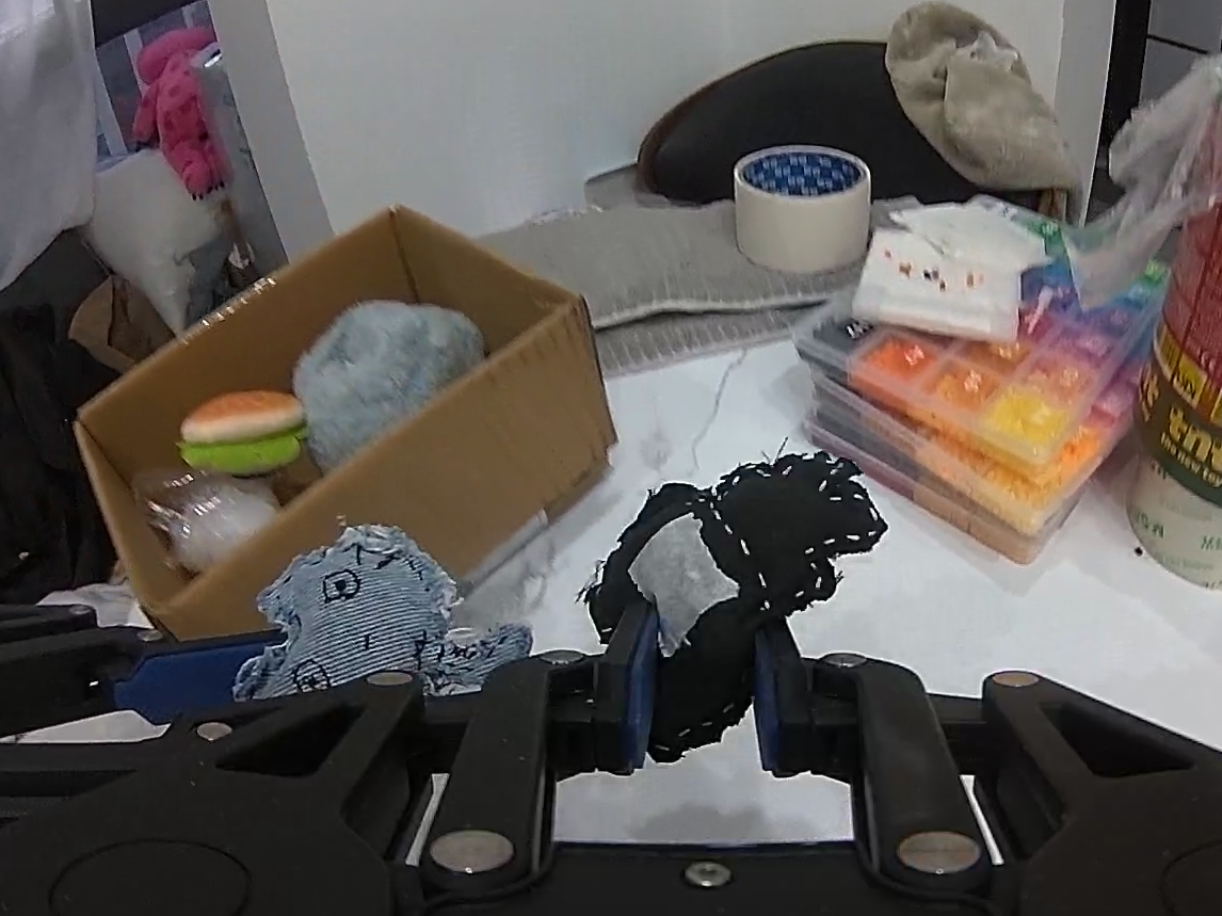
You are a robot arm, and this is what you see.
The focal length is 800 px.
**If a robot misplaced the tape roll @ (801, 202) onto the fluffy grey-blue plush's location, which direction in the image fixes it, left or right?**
right

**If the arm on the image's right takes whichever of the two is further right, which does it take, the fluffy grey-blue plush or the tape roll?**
the tape roll

